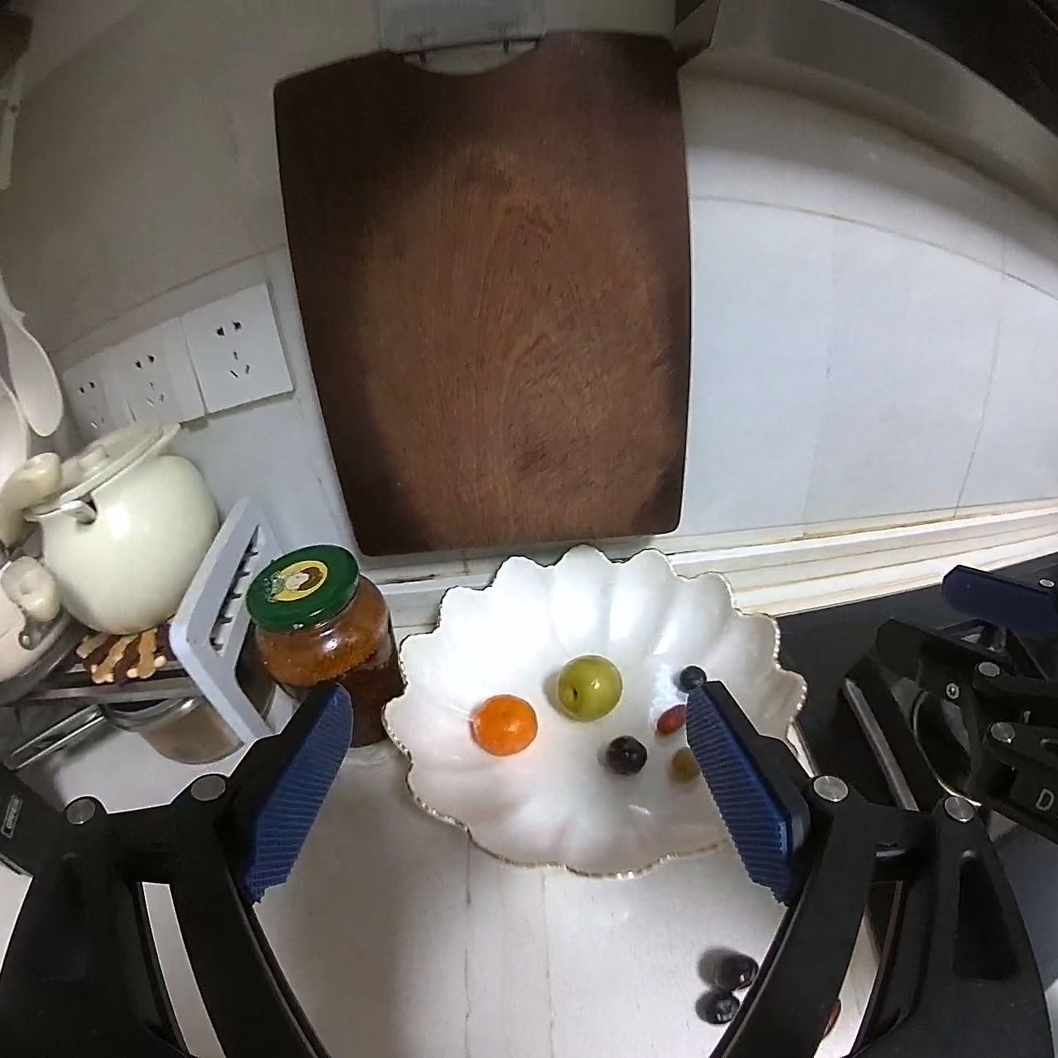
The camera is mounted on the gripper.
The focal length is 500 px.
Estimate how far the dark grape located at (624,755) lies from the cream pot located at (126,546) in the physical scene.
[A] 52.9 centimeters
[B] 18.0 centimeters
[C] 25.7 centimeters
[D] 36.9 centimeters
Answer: [D]
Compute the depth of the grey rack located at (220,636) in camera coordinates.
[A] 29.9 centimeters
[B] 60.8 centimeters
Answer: [A]
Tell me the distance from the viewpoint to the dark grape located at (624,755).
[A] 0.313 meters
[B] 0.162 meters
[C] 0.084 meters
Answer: [A]
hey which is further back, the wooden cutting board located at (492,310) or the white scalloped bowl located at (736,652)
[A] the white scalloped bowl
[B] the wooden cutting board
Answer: [A]
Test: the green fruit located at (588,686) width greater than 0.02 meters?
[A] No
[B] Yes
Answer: [B]
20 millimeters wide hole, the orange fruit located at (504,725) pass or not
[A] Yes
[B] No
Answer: [B]
